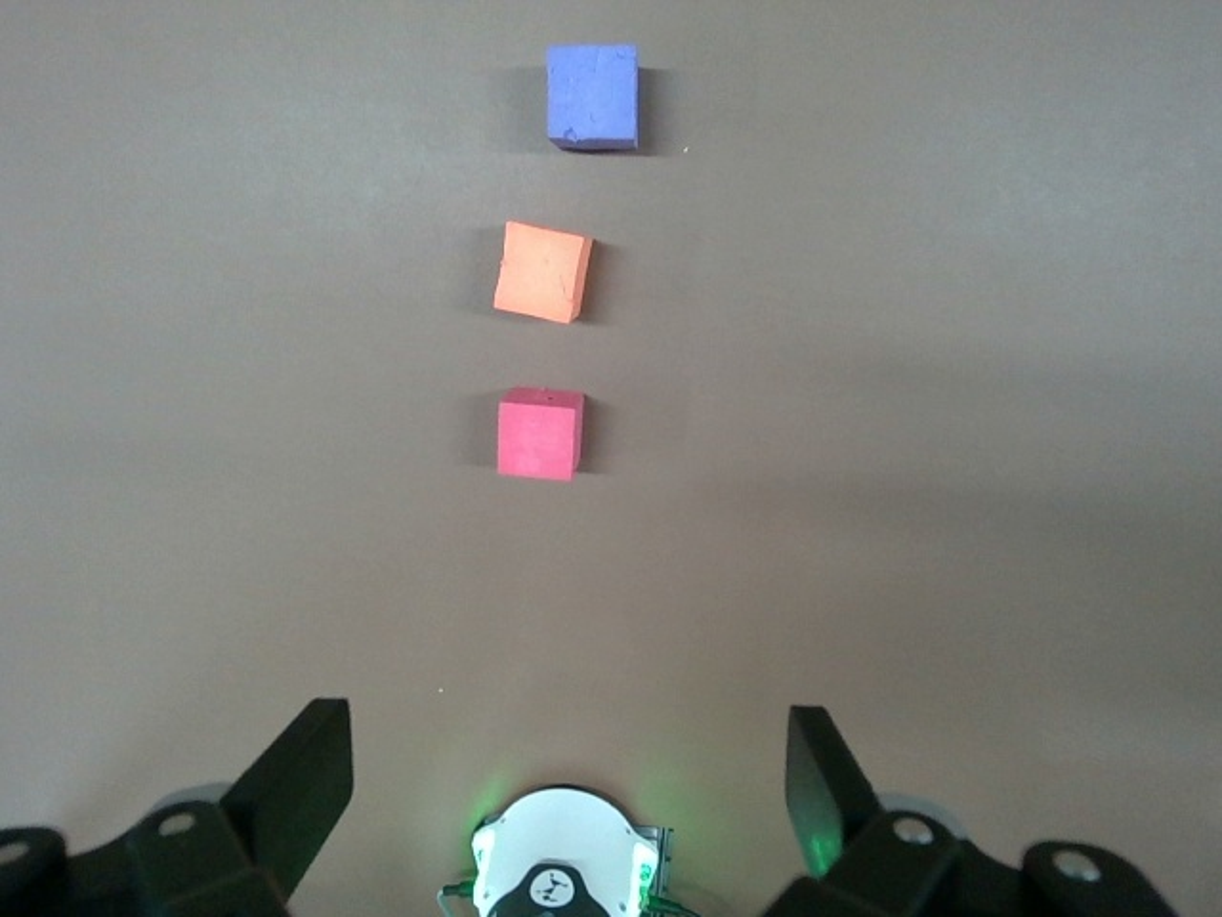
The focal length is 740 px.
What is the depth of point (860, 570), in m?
0.654
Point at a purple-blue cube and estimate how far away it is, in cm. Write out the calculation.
Position in the image: (594, 94)
Edge pixels: (547, 98), (638, 98)
Apparent size = 638 - 547 = 91 px
True size ≈ 6.3 cm
Distance from the camera = focal length × true size / apparent size = 740 × 6.3 / 91 = 51.2 cm
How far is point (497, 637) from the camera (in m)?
0.696
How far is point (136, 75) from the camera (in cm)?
57.2
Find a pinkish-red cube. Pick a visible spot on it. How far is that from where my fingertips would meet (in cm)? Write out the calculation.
Where the fingertips would meet: pixel (570, 746), depth ≈ 16.4 cm
Pinkish-red cube: pixel (537, 434), depth ≈ 57.7 cm
Ahead = object depth - fingertip depth = 57.7 - 16.4 = 41.3 cm
Right of the fingertips ≈ -5.1 cm
Down from the fingertips ≈ -8.7 cm
Total distance = √(ahead² + right² + down²) = √(41.3² + (-5.1)² + (-8.7)²) = 42.5 cm
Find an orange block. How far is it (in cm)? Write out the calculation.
Position in the image: (543, 268)
Edge pixels: (534, 317), (550, 228)
Apparent size = √((550 - 534)² + (317 - 228)²) = 90 px
True size ≈ 6.4 cm
Distance from the camera = focal length × true size / apparent size = 740 × 6.4 / 90 = 52.6 cm
